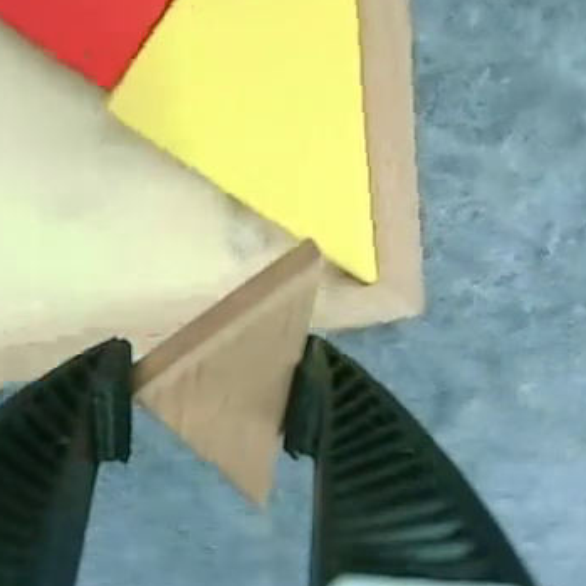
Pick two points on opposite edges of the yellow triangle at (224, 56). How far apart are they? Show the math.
True span: about 4.2 cm
Opposite edges: (134, 62), (358, 48)
Apparent span = sqrt((358 - 134)^2 + (62 - 48)^2) = 224 px
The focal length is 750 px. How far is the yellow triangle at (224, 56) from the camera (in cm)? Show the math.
Depth = focal length * true span / apparent span = 750 * 4.2 / 224 = 14.1 cm
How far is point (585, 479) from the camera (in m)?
0.197
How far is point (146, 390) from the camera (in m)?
0.116
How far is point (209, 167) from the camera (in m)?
0.150
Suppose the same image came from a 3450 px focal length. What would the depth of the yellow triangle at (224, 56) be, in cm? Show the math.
Depth = focal length * true span / apparent span = 3450 * 4.2 / 224 = 64.7 cm
